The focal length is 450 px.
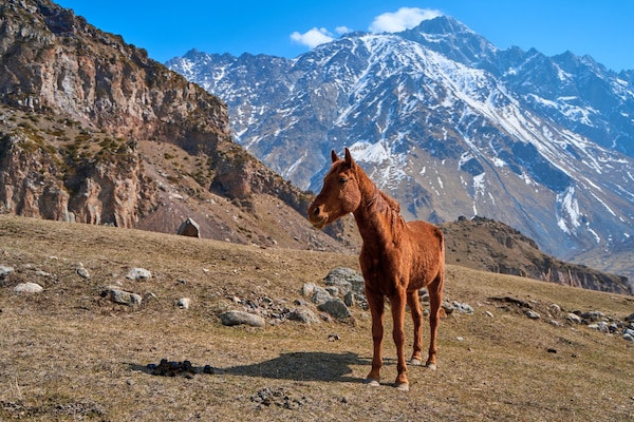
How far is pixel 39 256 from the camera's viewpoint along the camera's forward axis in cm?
1539

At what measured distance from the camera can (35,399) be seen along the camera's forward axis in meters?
6.37

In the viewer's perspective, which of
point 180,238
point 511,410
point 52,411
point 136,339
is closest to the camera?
point 52,411

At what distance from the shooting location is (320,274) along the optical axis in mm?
21723

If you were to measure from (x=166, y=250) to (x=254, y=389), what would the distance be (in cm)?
1395

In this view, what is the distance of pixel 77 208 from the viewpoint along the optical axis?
62.7 m

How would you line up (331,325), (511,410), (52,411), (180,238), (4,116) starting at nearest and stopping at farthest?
(52,411) < (511,410) < (331,325) < (180,238) < (4,116)

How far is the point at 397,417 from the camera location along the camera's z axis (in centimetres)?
733

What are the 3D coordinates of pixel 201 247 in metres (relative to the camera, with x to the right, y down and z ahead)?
(-5.69, 1.80, 21.89)

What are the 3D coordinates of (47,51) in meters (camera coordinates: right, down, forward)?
(-46.91, -27.81, 77.00)

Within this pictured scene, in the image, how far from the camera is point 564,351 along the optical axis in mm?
17091

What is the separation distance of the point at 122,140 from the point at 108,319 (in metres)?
70.8

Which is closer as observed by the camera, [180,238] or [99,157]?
[180,238]

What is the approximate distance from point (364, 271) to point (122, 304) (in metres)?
8.16

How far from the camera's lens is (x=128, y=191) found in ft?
225

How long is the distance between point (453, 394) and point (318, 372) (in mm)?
2811

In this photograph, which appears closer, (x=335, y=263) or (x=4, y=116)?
(x=335, y=263)

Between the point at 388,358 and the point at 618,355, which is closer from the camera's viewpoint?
the point at 388,358

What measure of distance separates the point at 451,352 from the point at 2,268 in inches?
560

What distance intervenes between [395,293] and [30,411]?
21.2ft

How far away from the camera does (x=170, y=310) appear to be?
1376 cm

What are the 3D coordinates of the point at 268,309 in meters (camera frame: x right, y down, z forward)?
(-1.67, 3.44, 15.51)

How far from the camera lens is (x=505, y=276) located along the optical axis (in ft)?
115
